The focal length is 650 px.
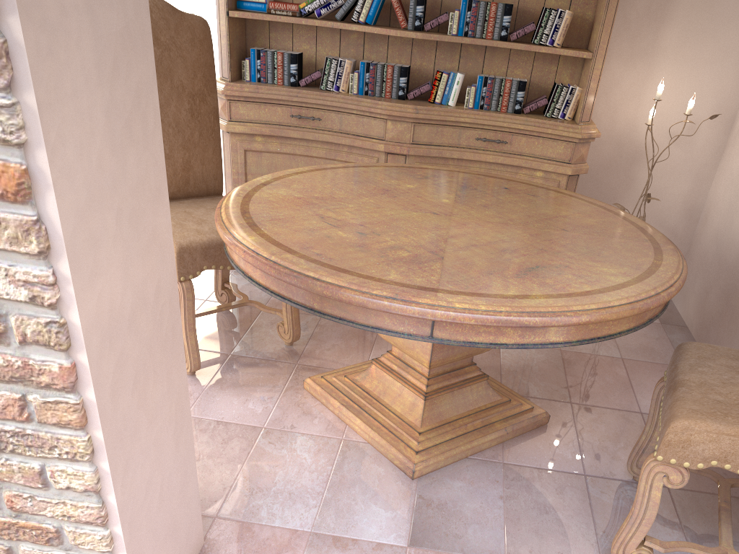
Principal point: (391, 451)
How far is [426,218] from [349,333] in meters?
1.01

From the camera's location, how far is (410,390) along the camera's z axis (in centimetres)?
237

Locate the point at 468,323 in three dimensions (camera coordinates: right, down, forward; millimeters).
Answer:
(185, -308, 1569)

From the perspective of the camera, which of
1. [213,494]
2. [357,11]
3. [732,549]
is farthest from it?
[357,11]

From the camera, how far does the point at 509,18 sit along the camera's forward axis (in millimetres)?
2985

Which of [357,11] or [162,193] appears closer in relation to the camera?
[162,193]

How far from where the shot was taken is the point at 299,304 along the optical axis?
1.72m

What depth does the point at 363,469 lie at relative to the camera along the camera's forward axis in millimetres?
2222

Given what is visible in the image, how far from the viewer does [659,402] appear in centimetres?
212

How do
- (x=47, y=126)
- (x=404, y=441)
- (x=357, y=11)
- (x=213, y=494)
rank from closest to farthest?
(x=47, y=126) < (x=213, y=494) < (x=404, y=441) < (x=357, y=11)

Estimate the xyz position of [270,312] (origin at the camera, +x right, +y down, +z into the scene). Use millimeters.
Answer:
(-532, -613, 2882)

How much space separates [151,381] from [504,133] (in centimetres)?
254

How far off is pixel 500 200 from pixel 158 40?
1383 millimetres

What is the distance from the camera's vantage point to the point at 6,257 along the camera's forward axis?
1008 mm

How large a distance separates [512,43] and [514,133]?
377mm

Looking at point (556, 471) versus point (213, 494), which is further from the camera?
point (556, 471)

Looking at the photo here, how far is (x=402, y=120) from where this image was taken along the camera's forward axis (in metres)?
3.15

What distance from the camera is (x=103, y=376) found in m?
1.16

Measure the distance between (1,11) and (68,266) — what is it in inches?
12.9

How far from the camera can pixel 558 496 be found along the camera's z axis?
220 centimetres

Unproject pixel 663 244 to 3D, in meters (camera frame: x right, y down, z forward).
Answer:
(0.88, -0.67, 2.12)

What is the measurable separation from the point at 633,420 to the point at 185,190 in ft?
6.78
